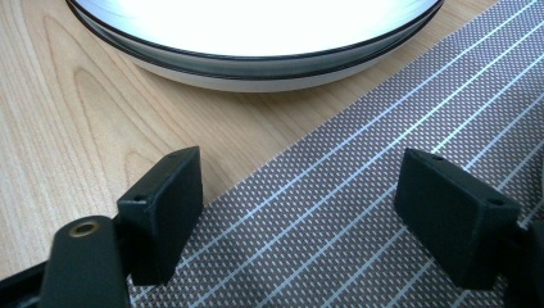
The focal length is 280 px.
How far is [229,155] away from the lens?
0.371ft

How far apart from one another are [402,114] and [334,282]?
7.7cm

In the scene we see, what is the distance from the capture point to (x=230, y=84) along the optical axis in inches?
3.77

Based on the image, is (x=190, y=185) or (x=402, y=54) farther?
(x=402, y=54)

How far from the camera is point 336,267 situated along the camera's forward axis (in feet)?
0.30

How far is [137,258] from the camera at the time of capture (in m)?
0.06

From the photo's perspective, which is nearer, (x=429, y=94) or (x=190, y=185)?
(x=190, y=185)

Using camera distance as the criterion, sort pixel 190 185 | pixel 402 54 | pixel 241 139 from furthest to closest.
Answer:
1. pixel 402 54
2. pixel 241 139
3. pixel 190 185

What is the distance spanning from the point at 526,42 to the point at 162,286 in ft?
0.67

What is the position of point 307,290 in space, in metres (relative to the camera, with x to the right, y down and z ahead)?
(0.012, 0.044, 0.089)

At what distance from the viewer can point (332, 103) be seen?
0.415ft

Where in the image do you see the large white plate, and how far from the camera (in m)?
(257, 25), 0.133 m

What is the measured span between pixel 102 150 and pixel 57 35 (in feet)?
0.27

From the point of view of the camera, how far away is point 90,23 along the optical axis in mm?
99

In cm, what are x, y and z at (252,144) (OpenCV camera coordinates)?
(-0.8, -0.4, 11.6)

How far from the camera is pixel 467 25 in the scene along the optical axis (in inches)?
6.03

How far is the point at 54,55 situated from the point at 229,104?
0.314 feet

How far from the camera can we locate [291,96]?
0.420ft
